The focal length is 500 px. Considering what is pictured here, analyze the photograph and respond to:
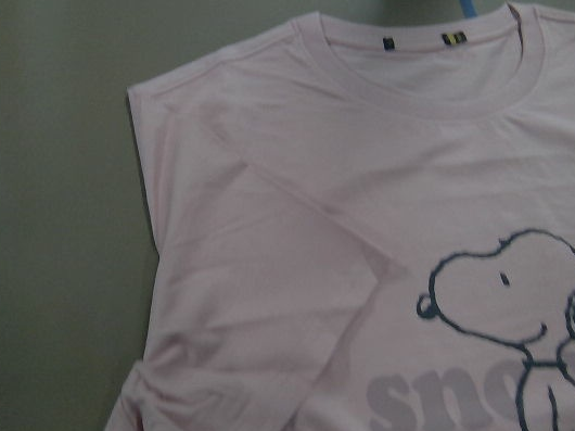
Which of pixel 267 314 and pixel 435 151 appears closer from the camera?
pixel 267 314

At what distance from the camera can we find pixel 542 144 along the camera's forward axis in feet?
1.16

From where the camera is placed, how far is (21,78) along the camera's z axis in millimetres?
351

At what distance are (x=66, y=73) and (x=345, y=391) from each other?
0.931ft

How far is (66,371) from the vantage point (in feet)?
0.90

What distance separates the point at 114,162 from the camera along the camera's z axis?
32.9 cm

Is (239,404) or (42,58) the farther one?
(42,58)

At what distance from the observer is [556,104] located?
36.9 centimetres

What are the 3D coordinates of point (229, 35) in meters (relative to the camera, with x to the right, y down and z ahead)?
(-0.043, -0.134, 0.379)

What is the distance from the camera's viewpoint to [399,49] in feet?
1.25

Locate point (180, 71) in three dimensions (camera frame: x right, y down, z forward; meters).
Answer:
(-0.076, -0.103, 0.362)

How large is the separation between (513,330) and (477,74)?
0.19 meters

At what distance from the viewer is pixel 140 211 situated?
317 millimetres

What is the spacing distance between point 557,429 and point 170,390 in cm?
21.2

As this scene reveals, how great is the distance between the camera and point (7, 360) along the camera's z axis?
10.75 inches

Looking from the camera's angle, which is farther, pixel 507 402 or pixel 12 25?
pixel 12 25

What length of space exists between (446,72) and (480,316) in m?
0.18

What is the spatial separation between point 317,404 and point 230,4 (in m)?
0.30

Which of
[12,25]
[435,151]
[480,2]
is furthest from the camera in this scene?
[480,2]

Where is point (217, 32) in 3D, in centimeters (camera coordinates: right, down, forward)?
(-5.2, -13.7, 38.0)

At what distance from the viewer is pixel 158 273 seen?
0.981 feet

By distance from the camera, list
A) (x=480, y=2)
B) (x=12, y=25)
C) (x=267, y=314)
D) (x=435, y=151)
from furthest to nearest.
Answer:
(x=480, y=2) > (x=12, y=25) > (x=435, y=151) > (x=267, y=314)
